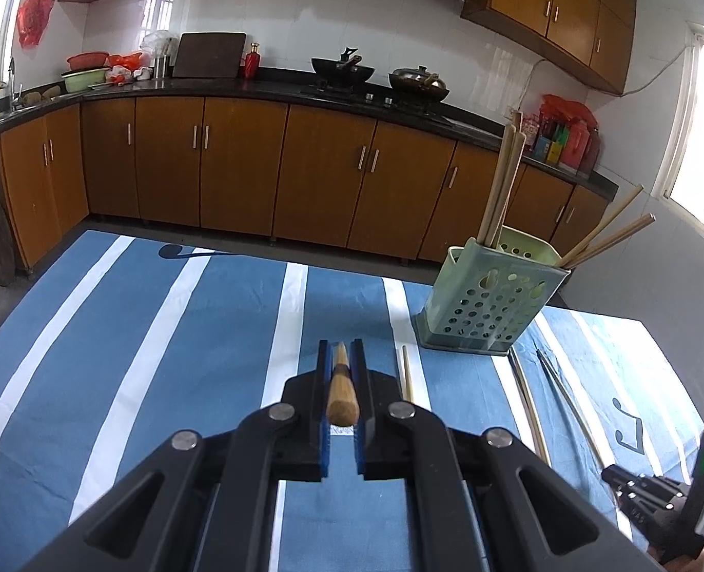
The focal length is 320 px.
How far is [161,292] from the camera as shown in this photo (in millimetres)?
313

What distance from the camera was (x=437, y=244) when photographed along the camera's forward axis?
1.593 m

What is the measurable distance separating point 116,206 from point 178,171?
47.6 centimetres

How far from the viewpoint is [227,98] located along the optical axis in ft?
3.496

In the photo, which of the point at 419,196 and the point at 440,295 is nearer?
the point at 440,295

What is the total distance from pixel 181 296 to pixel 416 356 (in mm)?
272

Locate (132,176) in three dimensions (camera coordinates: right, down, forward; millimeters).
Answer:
(-1088, -537, 1221)

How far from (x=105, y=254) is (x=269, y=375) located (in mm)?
290

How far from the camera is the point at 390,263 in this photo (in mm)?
1657

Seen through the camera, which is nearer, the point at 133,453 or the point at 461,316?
the point at 133,453

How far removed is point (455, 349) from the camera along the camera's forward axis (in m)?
0.353

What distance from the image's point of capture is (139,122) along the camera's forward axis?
1061mm

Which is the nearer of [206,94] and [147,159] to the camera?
[206,94]

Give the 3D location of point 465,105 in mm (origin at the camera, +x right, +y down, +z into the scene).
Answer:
(703, -1093, 1611)

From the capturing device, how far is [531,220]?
4.910 feet

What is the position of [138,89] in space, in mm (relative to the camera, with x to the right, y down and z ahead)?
(-991, -911, 999)

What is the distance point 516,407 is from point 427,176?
1233 mm

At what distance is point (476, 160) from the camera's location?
1.301m

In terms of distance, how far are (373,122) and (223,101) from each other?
64.2 centimetres

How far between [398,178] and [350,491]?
133.0 centimetres

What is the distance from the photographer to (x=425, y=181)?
4.487ft

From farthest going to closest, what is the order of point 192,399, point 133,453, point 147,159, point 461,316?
point 147,159
point 461,316
point 192,399
point 133,453

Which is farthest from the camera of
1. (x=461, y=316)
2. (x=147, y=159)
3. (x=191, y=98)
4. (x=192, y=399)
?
(x=147, y=159)
